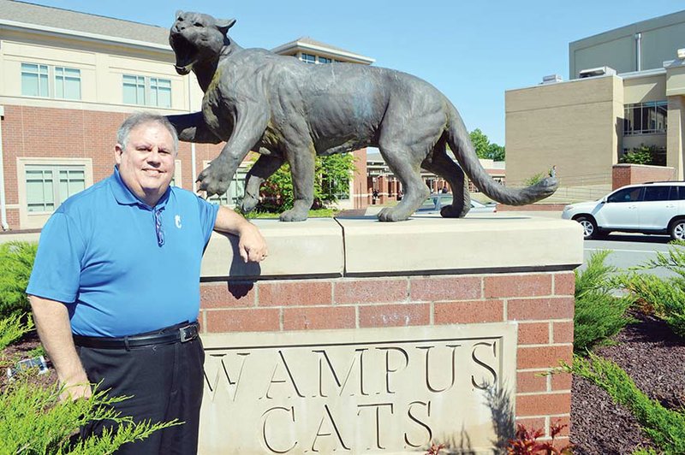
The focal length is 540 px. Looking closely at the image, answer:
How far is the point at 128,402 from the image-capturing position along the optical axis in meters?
2.09

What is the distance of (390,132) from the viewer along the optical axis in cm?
324

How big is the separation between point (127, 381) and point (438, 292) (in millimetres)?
1535

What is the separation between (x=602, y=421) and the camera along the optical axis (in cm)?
336

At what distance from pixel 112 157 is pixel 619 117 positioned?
30.8 metres

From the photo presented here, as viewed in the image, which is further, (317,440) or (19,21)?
(19,21)

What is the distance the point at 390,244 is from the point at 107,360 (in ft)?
4.51

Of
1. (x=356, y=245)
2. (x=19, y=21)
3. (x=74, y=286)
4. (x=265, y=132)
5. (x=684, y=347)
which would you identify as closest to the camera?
(x=74, y=286)

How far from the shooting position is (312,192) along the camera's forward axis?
3.39 metres

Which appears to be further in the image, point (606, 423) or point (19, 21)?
point (19, 21)

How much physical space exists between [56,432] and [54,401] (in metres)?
0.41

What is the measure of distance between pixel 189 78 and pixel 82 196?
2467cm

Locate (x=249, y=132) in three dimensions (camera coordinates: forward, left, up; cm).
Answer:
(306, 53, 54)

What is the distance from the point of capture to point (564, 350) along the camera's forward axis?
112 inches

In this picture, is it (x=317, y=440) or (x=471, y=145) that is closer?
(x=317, y=440)

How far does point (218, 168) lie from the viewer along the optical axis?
3004 millimetres

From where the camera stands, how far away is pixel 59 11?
24969 millimetres

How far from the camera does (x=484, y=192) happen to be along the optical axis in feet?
11.3

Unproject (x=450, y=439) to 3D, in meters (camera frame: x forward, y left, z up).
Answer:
(2.88, -0.58, -1.13)

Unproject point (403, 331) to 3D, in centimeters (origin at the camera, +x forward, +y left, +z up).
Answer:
(280, -32, -54)

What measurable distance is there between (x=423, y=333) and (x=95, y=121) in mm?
24016

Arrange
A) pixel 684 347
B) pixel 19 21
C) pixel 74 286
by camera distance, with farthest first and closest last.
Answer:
pixel 19 21
pixel 684 347
pixel 74 286

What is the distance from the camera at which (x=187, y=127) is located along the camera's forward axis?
135 inches
